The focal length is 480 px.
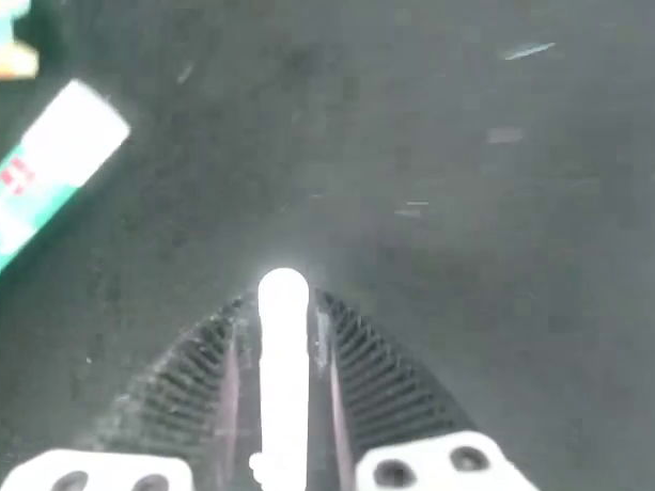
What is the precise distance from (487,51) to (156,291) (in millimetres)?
141

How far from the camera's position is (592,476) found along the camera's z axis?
20.9cm

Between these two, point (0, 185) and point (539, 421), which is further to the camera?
point (539, 421)

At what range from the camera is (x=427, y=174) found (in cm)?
17.3

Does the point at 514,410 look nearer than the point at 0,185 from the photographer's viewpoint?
No

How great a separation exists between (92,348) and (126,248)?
0.129 feet

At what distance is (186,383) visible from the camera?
0.096m

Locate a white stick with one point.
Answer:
[282,398]

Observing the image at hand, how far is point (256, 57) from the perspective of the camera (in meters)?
0.158

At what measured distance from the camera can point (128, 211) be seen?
0.164 metres

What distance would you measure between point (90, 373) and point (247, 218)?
80 millimetres

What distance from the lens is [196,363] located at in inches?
4.02

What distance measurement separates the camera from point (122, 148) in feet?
0.524

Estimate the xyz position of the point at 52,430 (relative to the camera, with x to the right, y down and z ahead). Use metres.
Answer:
(-0.101, 0.068, 0.178)

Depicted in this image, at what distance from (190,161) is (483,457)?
12.7 centimetres

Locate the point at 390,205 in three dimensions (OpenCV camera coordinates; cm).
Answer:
(2.3, -1.4, 17.4)

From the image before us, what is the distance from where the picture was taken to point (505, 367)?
0.634 ft
